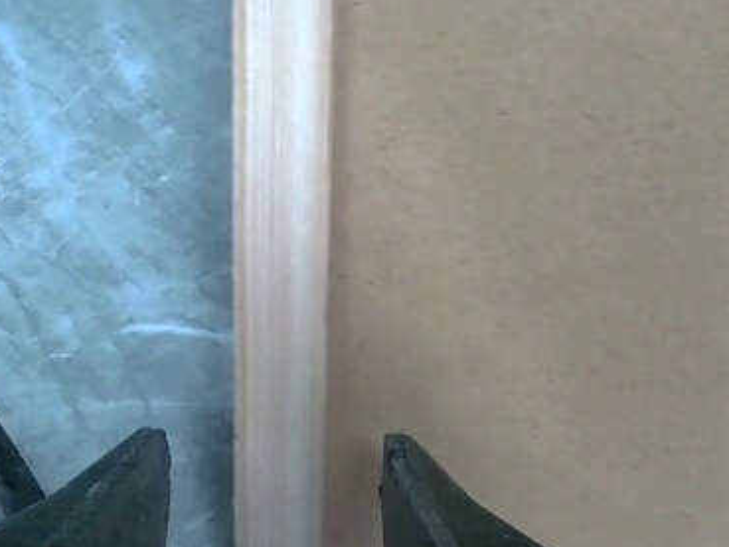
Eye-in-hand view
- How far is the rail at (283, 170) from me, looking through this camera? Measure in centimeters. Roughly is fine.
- The rail at (283, 170) sits about 14cm away.
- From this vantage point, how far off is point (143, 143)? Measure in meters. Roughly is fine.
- It's 0.15m away.
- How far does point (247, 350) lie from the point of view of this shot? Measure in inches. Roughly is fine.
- It's about 6in away.
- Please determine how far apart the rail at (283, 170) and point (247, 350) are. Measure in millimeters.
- approx 31mm
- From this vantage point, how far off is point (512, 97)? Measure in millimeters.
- 148mm from the camera.
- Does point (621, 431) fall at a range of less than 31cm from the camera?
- yep
